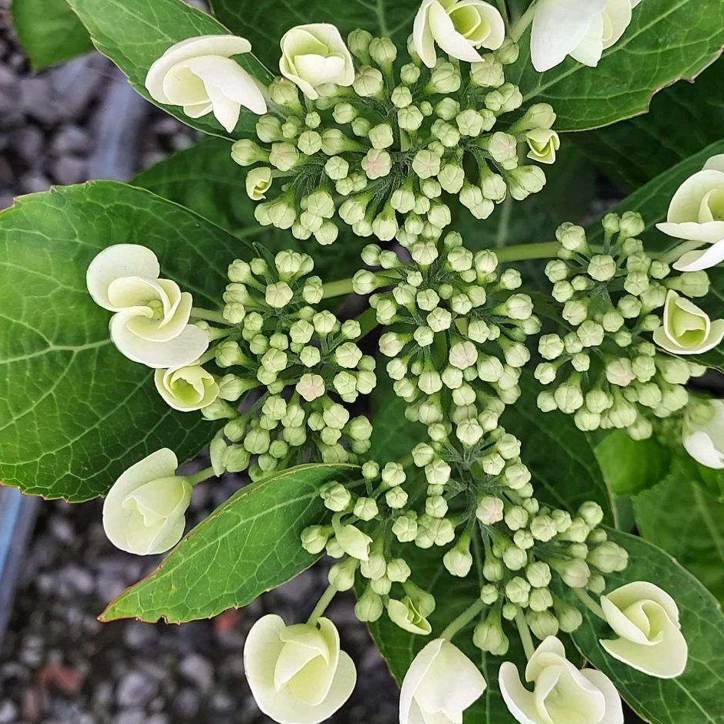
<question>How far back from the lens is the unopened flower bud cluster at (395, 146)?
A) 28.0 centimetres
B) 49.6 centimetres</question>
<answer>A) 28.0 centimetres</answer>
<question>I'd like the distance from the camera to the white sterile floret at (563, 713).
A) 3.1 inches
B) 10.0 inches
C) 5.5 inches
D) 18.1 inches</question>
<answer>B) 10.0 inches</answer>
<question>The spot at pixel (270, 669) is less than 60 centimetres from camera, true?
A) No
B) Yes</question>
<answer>B) Yes</answer>
